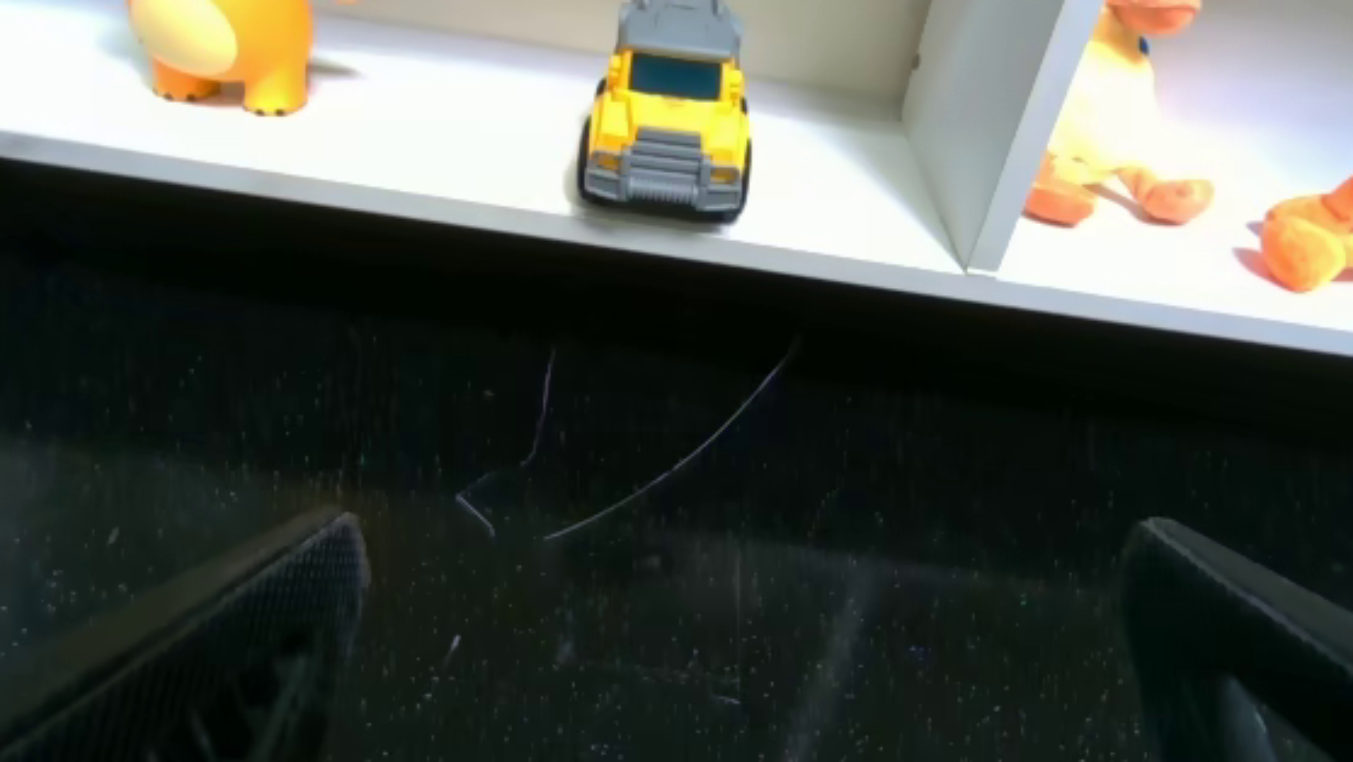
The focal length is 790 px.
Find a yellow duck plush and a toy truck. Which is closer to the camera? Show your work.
Yellow duck plush: at (1106, 134), depth ≈ 34.6 cm
Toy truck: at (665, 158), depth ≈ 26.6 cm
Compare the depths: 26.6 < 34.6
Answer: toy truck
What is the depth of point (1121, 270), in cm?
31.5
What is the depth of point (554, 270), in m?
0.433
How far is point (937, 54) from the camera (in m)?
0.380
